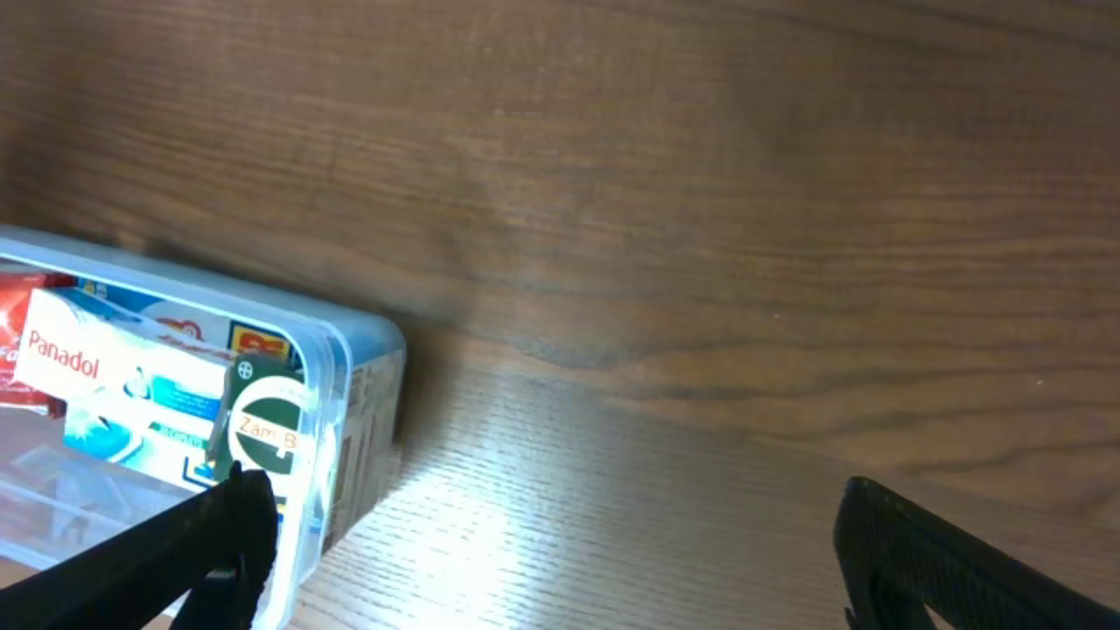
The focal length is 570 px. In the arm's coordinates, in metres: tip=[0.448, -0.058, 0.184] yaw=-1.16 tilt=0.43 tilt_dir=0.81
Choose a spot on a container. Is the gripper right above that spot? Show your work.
Container: pixel (76, 499)
Where the gripper would land: (623, 367)
Error right in the picture ~ -0.307 m
Error up in the picture ~ -0.082 m
Picture right, in the arm's axes = (cos(yaw), sin(yaw)) = (cos(-1.16), sin(-1.16)) = (0.399, -0.917)
Picture up, in the arm's axes = (-sin(yaw), cos(yaw)) = (0.917, 0.399)
Move = error right * picture right + error up * picture up = -0.307 * (0.399, -0.917) + (-0.082) * (0.917, 0.399) = (-0.198, 0.249) m
Goal = tip + move = (0.448, -0.058) + (-0.198, 0.249) = (0.250, 0.191) m
Length of the move = sqrt((-0.198)**2 + 0.249**2) = 0.318 m
Lined up (within 0.02 m)? 0.318 >= 0.02, so no
